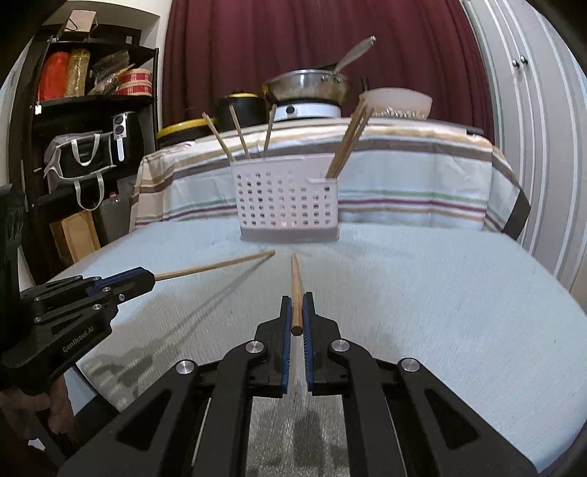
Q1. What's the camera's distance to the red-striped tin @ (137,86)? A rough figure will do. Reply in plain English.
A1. 0.71 m, roughly.

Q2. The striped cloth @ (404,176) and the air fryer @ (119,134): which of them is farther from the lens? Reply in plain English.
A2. Looks like the air fryer.

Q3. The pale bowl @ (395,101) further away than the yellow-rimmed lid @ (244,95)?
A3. nope

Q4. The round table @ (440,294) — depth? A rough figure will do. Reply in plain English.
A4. 0.21 m, roughly.

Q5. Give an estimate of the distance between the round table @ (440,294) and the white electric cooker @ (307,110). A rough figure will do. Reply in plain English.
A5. 0.62 m or so.

